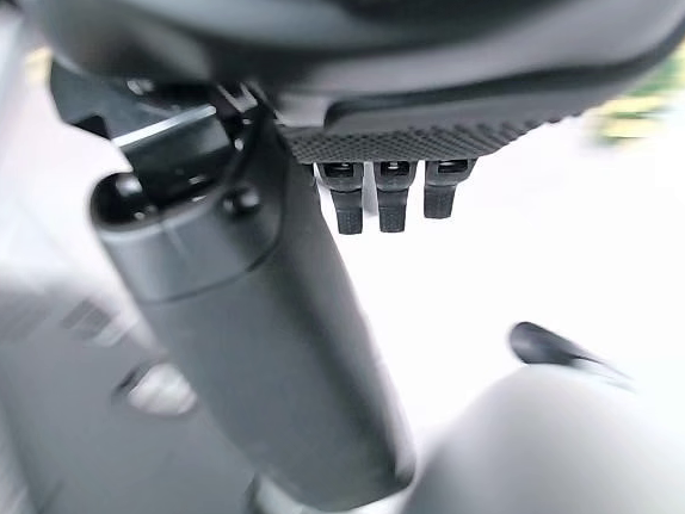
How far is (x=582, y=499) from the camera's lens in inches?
6.61

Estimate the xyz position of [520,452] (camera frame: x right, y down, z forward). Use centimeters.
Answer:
(11.0, 12.0, 21.9)

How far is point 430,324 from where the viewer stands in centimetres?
59.0

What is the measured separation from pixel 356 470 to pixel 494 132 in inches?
3.46

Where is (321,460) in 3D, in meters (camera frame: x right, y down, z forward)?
(-0.005, 0.050, 0.088)

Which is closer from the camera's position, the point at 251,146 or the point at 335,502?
the point at 251,146

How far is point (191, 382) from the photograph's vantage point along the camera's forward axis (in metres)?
0.067

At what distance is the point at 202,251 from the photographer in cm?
5.2

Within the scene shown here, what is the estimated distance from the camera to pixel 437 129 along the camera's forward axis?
6.6 centimetres

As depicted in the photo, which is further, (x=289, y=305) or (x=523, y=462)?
(x=523, y=462)

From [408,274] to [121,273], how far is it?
59.0cm

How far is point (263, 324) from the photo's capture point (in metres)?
0.061

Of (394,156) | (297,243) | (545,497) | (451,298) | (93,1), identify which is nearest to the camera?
(93,1)

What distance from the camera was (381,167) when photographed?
0.129 metres

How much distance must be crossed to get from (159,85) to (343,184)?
0.088 meters

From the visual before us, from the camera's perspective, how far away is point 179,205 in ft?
0.175

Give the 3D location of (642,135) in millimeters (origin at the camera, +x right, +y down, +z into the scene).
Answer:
(402, -164, 479)

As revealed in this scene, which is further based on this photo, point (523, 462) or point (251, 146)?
point (523, 462)

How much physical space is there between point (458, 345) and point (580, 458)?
1.245ft

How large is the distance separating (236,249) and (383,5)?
3.6 cm

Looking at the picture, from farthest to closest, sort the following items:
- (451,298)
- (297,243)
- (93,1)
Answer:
(451,298)
(297,243)
(93,1)

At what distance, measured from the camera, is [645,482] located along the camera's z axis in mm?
160

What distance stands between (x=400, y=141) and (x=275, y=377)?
0.056 m
